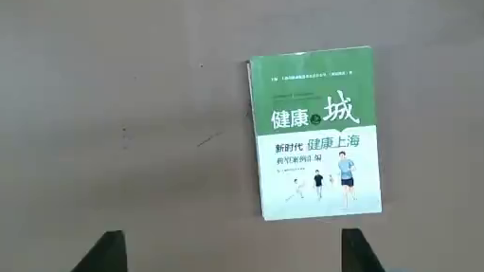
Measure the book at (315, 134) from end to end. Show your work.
Real size ≈ 23.9 cm
Endpoints: (309, 52), (322, 216)
Apparent size = √((322 - 309)² + (216 - 52)²) = 165 px
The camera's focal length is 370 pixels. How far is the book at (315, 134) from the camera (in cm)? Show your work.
Distance from the camera = focal length × real size / apparent size = 370 × 23.9 / 165 = 53.6 cm
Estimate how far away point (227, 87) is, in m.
0.56
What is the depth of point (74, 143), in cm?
57.0
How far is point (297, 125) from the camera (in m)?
0.53
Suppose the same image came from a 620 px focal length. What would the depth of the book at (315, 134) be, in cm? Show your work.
Distance from the camera = focal length × real size / apparent size = 620 × 23.9 / 165 = 89.8 cm
